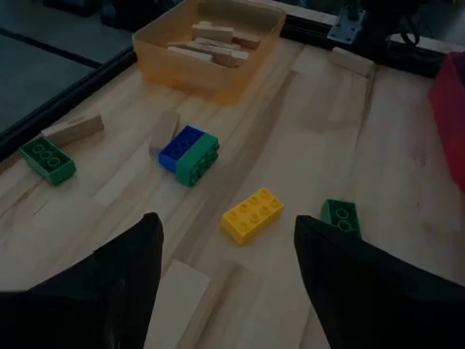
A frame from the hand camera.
the on-screen vertical direction for getting the yellow brick at pixel (257,211) to the green brick at pixel (46,158) is up
To reach the yellow brick at pixel (257,211), the green brick at pixel (46,158) would have to move horizontally in the image, toward the right.
The way the yellow brick at pixel (257,211) must go, vertically in the frame, to land at the tan wooden block at pixel (78,127) is up.
The sideways direction that takes the gripper toward the tan wooden block at pixel (78,127) is left.
